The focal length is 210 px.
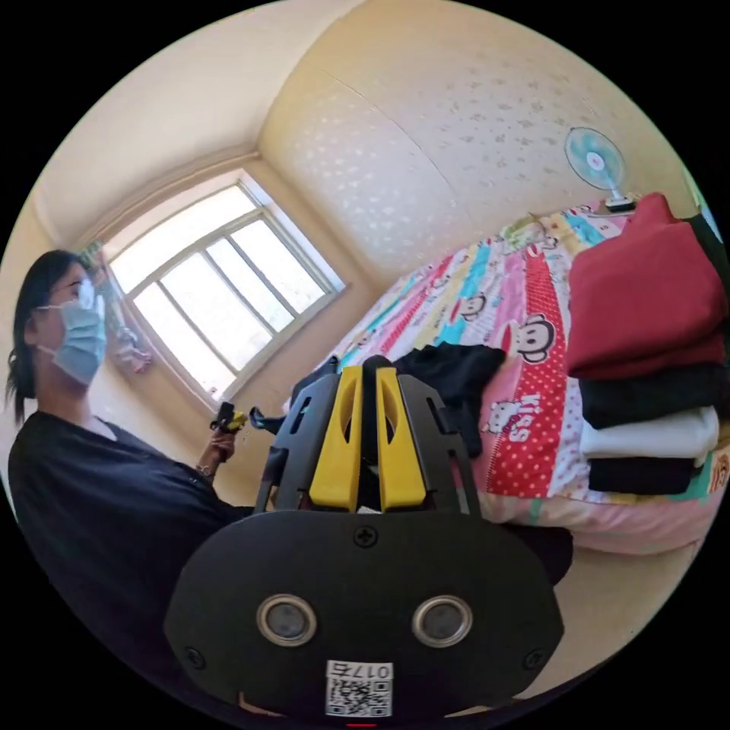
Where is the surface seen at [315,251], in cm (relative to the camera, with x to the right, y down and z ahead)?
(-57.2, -138.0, 218.3)

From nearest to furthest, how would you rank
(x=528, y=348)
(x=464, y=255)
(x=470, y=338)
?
(x=528, y=348) < (x=470, y=338) < (x=464, y=255)

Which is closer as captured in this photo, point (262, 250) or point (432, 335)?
point (432, 335)

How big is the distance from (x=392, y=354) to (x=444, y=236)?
1407mm

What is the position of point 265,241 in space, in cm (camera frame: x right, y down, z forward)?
(-116.8, -152.1, 206.1)

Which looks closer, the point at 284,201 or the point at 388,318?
the point at 388,318

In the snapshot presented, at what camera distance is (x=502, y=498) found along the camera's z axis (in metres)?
0.297

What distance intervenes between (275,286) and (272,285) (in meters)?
0.046

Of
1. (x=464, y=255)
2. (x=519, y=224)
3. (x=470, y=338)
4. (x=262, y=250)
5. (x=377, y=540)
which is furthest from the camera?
(x=262, y=250)

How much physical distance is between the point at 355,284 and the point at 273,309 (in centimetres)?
98.5

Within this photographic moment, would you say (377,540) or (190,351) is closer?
(377,540)

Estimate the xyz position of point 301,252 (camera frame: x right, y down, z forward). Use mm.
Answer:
(-759, -1418, 2252)

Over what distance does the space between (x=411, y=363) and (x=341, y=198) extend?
2.133 metres

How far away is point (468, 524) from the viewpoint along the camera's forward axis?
1.77 inches

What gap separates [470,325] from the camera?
0.760 metres

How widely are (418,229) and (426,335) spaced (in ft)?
4.654

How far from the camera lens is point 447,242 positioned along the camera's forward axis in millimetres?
1629

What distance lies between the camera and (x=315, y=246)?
2159 millimetres

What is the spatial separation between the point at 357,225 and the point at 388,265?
1.830ft

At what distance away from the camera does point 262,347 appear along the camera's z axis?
6.684 feet

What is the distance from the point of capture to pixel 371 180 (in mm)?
1528

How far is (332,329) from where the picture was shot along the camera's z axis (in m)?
2.251

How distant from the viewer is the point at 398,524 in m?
0.047
